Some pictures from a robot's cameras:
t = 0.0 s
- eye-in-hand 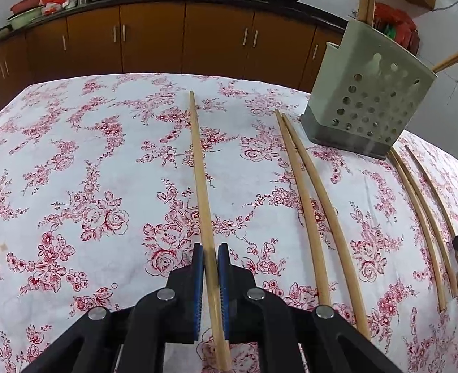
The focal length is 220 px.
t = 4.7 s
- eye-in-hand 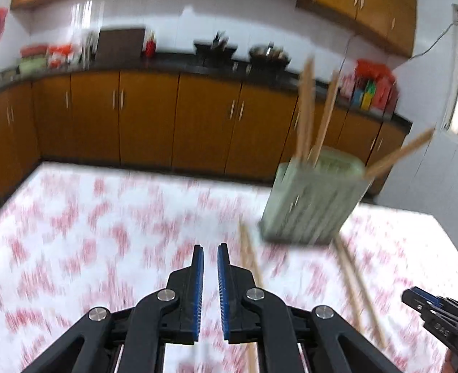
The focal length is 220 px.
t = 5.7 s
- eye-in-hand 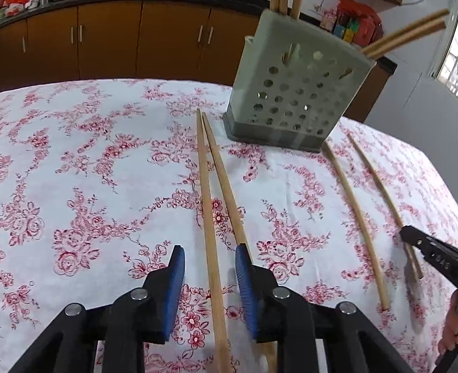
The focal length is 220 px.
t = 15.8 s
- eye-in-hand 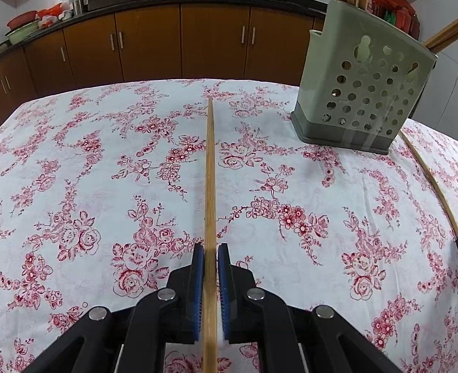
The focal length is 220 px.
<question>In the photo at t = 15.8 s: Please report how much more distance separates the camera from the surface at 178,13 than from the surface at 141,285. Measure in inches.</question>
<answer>31.9 inches</answer>
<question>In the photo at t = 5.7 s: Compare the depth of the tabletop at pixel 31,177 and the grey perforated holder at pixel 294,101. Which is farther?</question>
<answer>The grey perforated holder</answer>
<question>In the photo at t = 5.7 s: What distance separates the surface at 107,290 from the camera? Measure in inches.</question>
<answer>4.4 inches</answer>
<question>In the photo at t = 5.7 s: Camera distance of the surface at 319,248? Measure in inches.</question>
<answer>6.9 inches</answer>
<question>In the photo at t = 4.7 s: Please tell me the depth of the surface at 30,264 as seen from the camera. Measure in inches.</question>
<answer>7.6 inches</answer>
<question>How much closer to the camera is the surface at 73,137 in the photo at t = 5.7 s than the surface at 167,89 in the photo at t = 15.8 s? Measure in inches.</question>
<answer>3.0 inches</answer>
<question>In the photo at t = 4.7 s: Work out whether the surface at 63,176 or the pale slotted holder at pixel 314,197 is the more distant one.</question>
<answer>The surface at 63,176</answer>
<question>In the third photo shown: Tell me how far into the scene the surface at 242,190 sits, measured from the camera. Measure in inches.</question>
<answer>7.7 inches</answer>
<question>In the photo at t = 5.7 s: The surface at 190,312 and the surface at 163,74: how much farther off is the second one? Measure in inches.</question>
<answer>42.9 inches</answer>
